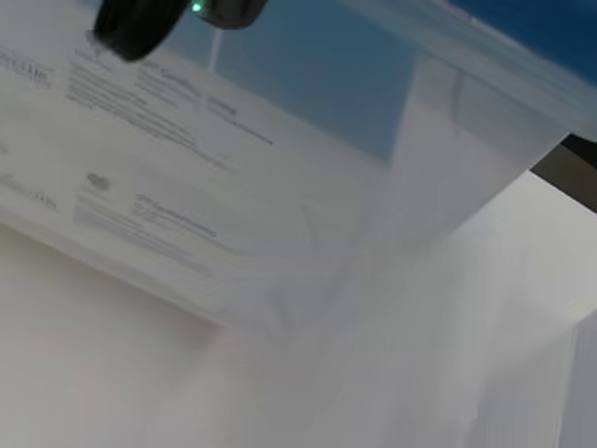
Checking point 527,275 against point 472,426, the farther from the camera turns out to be point 527,275.
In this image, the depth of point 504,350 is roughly 0.38 meters.
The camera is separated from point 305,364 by 0.30 meters.
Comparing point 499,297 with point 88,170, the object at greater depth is point 499,297.
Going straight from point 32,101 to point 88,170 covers 0.03 meters.
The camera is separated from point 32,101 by 0.20 meters.
